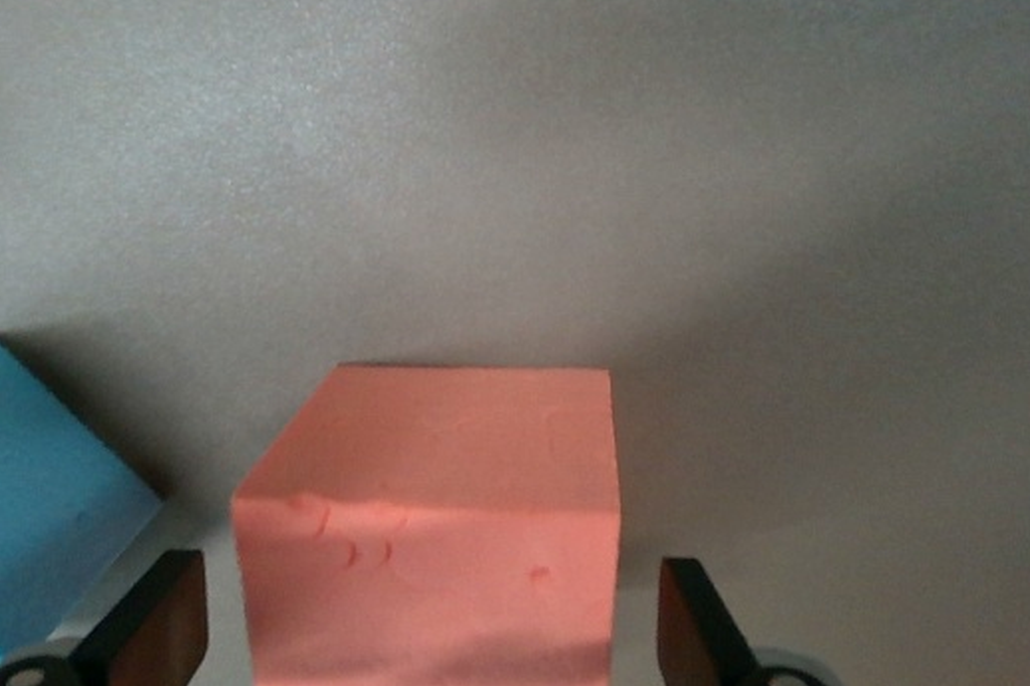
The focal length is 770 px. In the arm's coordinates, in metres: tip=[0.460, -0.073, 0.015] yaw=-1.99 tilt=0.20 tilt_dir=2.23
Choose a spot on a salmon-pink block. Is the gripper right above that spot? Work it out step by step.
Salmon-pink block: pixel (426, 575)
Where the gripper would land: (433, 596)
Gap right in the image ≈ 0.005 m
Gap up in the image ≈ 0.030 m
Image right, in the arm's axes = (cos(yaw), sin(yaw)) = (cos(-1.99), sin(-1.99)) = (-0.407, -0.913)
Image up, in the arm's axes = (-sin(yaw), cos(yaw)) = (0.913, -0.407)
Move = gap right × image right + gap up × image up = 0.005 × (-0.407, -0.913) + 0.030 × (0.913, -0.407) = (0.025, -0.017) m
Goal = tip + move = (0.460, -0.073) + (0.025, -0.017) = (0.485, -0.090) m
Length of the move = √(0.025² + (-0.017)²) = 0.030 m
Lined up (within 0.02 m)? 0.030 ≥ 0.02, so no
